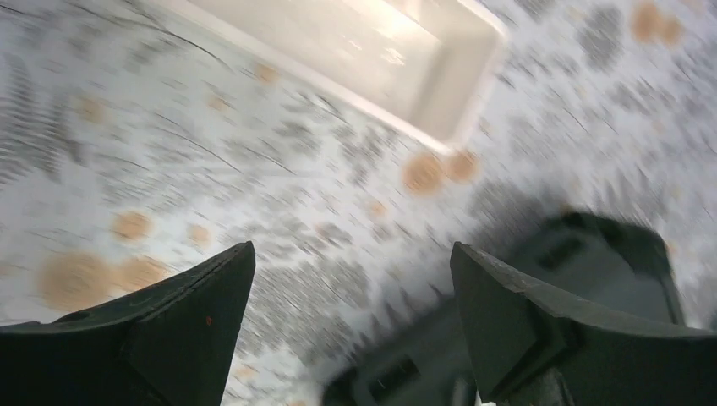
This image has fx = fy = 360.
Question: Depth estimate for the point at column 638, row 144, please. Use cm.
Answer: approx. 40.9 centimetres

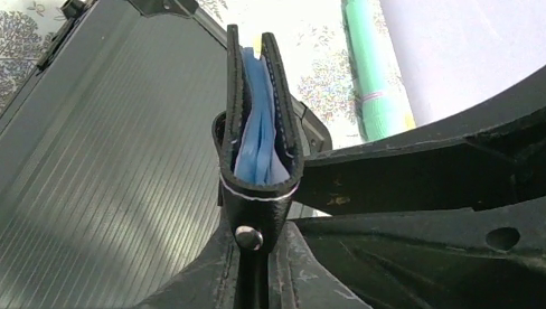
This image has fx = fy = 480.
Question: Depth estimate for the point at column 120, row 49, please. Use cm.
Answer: approx. 26.9 centimetres

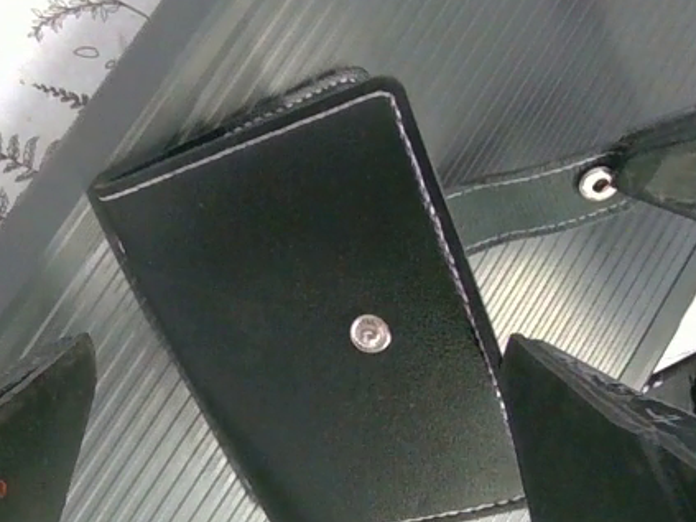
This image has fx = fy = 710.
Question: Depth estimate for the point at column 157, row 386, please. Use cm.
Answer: approx. 18.4 centimetres

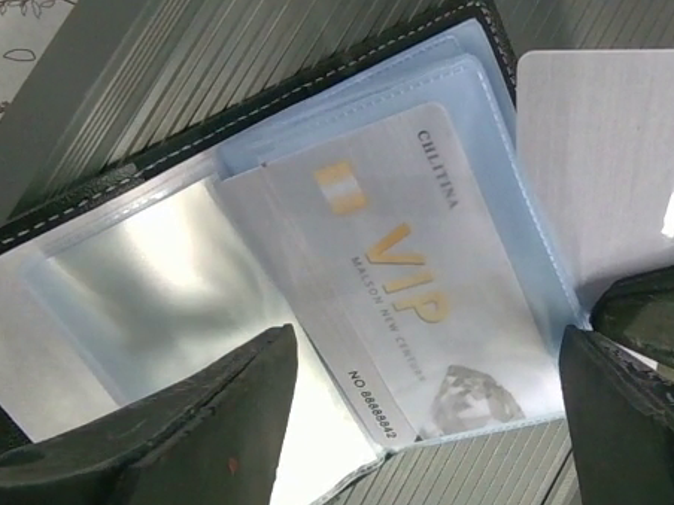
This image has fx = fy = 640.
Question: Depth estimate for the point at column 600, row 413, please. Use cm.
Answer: approx. 10.9 centimetres

